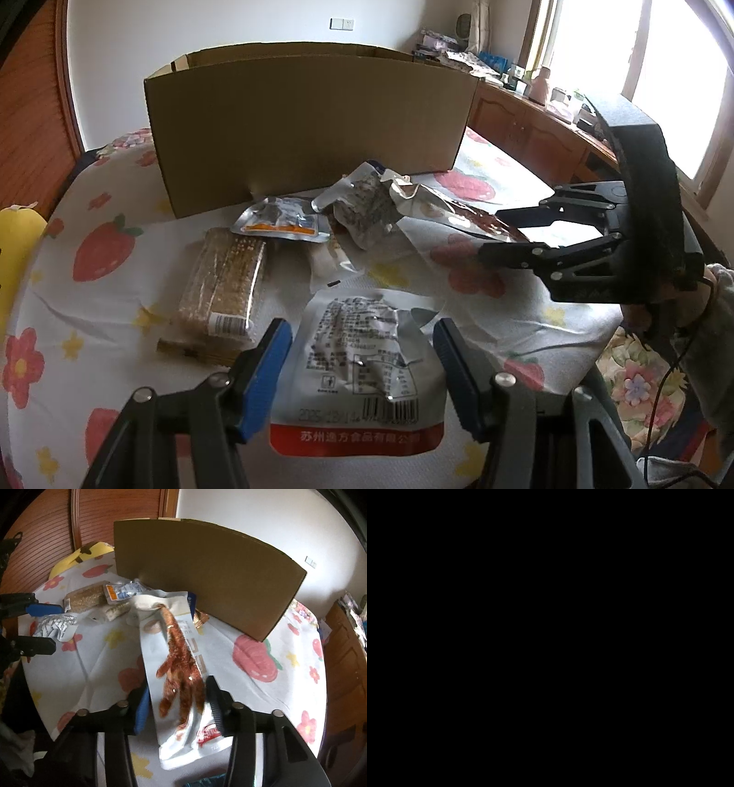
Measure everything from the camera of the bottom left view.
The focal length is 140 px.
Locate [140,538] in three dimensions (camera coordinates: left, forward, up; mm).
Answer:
(60, 169, 158)

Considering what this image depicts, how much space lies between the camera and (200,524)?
4.66 inches

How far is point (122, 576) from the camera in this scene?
0.256 metres

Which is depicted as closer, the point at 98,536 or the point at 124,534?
the point at 124,534

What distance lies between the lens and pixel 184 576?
0.599 feet

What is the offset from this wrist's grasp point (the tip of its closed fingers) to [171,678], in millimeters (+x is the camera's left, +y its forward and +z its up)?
(7, -23, 8)

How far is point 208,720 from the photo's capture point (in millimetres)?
97

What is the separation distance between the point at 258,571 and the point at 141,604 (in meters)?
0.133

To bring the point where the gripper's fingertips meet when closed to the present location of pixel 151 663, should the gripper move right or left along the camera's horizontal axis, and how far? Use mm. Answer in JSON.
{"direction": "left", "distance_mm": 24}

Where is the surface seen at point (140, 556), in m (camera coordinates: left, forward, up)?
(0.064, 0.195, 0.139)

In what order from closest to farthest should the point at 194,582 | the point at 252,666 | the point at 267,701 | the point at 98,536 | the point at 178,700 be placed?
the point at 178,700 → the point at 267,701 → the point at 252,666 → the point at 194,582 → the point at 98,536

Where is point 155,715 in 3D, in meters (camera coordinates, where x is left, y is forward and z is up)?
(0.018, 0.092, -0.054)

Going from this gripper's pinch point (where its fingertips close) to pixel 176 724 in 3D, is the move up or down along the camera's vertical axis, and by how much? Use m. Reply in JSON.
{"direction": "down", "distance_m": 0.023}

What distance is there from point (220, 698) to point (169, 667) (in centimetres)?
4.6

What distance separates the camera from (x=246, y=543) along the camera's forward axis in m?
0.110

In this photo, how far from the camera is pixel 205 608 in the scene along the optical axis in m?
0.202

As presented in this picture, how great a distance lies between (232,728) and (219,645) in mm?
118

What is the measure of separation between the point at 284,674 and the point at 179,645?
6.13 inches

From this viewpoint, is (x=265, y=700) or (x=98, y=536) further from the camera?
(x=98, y=536)

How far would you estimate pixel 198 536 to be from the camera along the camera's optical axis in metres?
0.131

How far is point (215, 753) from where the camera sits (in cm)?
9.3

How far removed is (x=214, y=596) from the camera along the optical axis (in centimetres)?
18.0

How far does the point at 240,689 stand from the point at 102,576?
33.2 cm

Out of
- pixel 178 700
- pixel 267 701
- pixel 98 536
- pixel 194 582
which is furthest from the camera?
pixel 98 536

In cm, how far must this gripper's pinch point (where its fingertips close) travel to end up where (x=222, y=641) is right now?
8.0

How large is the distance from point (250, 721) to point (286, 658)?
168mm

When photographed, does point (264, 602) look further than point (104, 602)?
No
